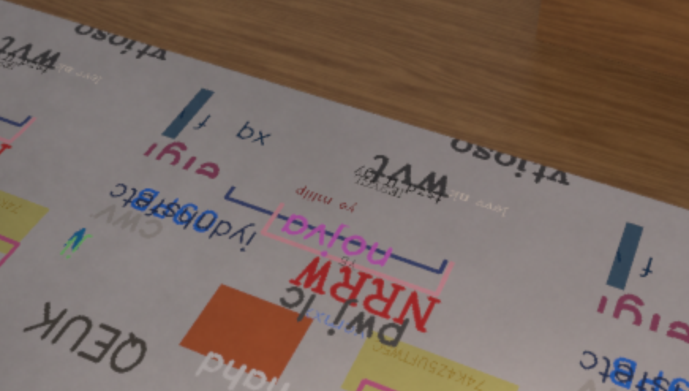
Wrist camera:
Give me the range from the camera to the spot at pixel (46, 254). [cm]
34.9 cm
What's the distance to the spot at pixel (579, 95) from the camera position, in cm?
148.5 cm
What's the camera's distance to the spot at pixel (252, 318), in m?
0.316 m
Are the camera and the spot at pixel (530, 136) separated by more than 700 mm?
yes
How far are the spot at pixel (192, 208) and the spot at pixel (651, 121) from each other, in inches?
50.3 in
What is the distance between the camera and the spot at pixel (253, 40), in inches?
66.0 in
